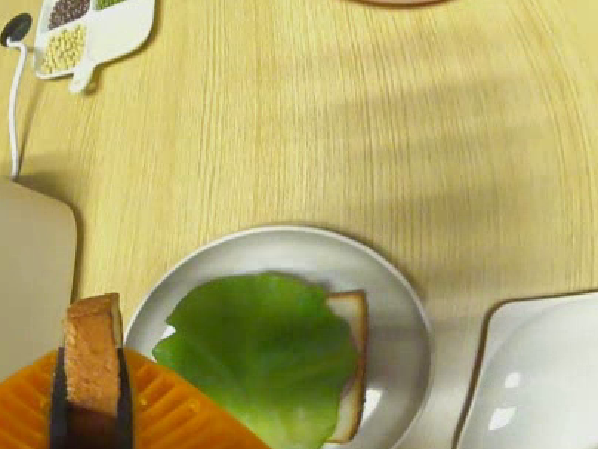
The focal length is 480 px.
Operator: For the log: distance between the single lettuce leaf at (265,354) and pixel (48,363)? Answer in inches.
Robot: 7.0
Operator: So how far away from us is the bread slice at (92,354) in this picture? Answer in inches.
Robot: 4.7
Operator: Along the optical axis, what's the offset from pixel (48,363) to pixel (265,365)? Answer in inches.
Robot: 6.4
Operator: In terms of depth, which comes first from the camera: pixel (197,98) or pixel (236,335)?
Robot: pixel (236,335)
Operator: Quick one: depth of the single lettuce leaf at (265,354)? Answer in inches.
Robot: 11.4
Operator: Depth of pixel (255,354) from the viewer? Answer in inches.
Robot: 11.4
